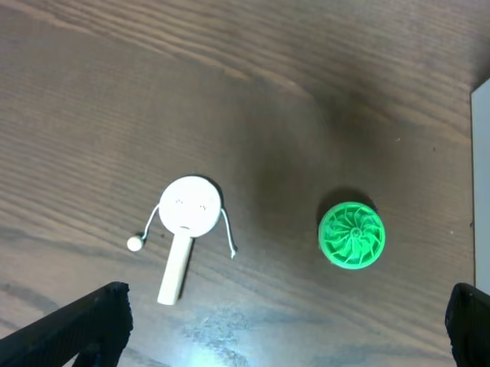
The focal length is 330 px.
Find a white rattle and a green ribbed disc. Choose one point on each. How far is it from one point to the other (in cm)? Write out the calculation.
White rattle: pixel (190, 205), depth ~ 27.2 cm
Green ribbed disc: pixel (350, 229), depth ~ 25.4 cm
Difference in the image plane ~ 12.9 cm
Depth difference = 27.2 - 25.4 = 1.8 cm
Total distance = sqrt(difference in the image plane**2 + depth difference**2) = sqrt(12.9**2 + 1.8**2) = 13.0 cm
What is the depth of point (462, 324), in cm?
8.3
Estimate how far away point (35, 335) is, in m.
0.07
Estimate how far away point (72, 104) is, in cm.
29.9
